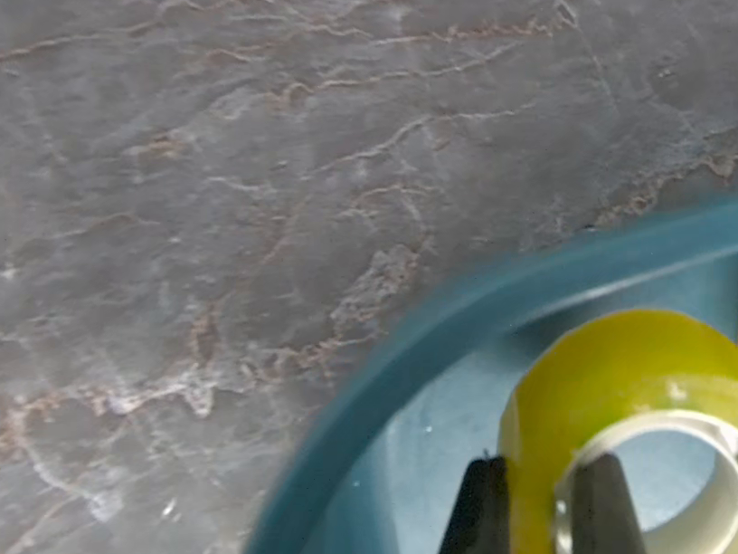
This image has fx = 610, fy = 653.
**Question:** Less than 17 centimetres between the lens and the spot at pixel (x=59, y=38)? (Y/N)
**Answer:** Y

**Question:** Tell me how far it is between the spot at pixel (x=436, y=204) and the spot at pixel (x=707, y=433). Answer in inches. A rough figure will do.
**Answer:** Roughly 3 inches

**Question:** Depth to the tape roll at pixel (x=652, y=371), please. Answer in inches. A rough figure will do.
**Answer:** Roughly 4 inches

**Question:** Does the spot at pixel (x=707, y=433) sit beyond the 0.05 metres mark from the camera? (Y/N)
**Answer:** Y

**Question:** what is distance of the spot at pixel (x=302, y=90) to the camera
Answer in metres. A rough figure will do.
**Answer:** Roughly 0.13 metres

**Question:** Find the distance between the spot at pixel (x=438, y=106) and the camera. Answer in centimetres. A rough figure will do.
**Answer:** Roughly 13 centimetres

